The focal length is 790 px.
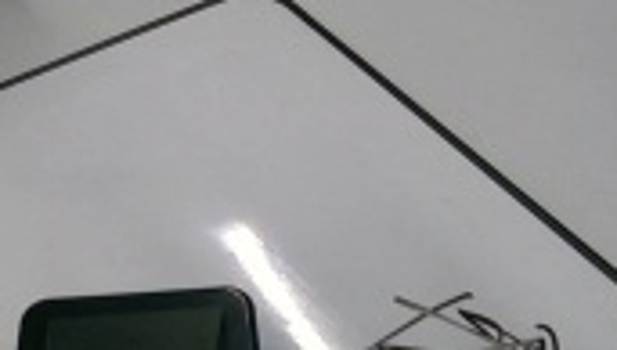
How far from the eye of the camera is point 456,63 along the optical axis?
27.0cm

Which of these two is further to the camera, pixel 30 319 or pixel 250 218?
pixel 250 218

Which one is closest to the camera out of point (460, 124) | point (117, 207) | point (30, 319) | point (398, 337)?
point (30, 319)

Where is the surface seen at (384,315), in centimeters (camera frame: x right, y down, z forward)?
(1.8, 3.5, 19.7)

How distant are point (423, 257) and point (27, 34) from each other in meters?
0.161

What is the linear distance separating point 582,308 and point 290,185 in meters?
0.079

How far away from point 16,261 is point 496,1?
18.9 cm

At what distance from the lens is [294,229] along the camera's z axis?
214 millimetres

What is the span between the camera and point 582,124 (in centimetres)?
25.3

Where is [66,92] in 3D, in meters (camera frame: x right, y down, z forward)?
(-0.078, -0.027, 0.247)

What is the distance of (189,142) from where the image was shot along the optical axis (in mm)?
234

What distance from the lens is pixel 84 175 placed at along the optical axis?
0.732 ft

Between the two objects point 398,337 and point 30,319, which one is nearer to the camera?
point 30,319

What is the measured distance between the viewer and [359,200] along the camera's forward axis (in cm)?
22.2

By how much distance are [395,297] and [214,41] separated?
0.376ft

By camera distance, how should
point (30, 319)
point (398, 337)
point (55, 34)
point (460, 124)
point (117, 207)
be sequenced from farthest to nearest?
point (55, 34), point (460, 124), point (117, 207), point (398, 337), point (30, 319)

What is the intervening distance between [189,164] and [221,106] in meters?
0.026

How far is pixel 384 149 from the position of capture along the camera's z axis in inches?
9.32

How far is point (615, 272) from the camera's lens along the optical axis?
0.211 metres

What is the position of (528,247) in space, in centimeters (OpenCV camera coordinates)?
(5.5, 1.9, 21.5)

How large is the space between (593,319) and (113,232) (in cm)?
12.1

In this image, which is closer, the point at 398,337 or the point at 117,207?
the point at 398,337

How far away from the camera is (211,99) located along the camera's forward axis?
248mm
